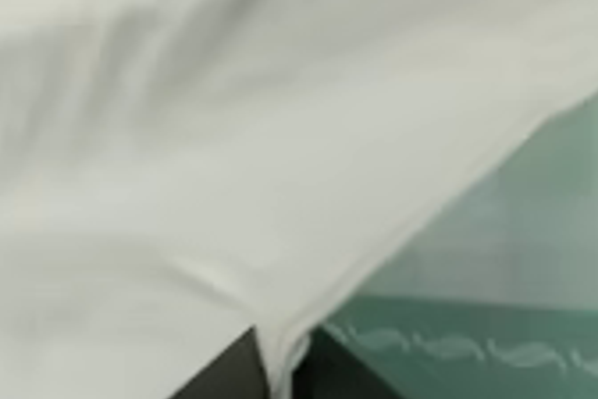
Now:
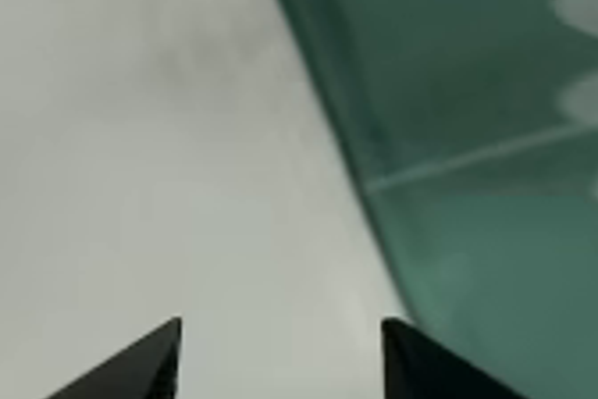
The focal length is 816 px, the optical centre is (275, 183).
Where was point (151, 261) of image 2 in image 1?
out of view
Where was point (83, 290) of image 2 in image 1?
out of view
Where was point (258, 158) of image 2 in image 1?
out of view
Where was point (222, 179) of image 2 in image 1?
out of view
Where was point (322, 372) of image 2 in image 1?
out of view
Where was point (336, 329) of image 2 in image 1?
out of view
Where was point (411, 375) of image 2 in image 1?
on the gripper
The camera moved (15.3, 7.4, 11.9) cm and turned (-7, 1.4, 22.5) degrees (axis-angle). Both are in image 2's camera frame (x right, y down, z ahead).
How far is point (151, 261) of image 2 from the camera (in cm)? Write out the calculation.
Same point in image 1: out of view, so can't triangulate
Depth ≈ 27.4 cm
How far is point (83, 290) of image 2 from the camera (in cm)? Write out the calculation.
Same point in image 1: out of view, so can't triangulate
Depth ≈ 30.1 cm
